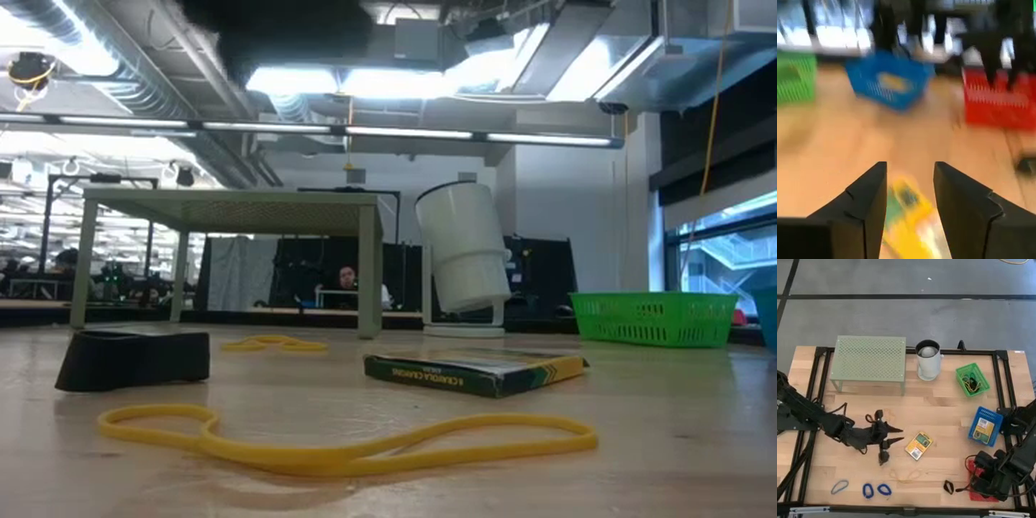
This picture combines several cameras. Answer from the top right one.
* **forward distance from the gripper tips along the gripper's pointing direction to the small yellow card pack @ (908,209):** 14.2 cm
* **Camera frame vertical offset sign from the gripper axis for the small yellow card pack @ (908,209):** down
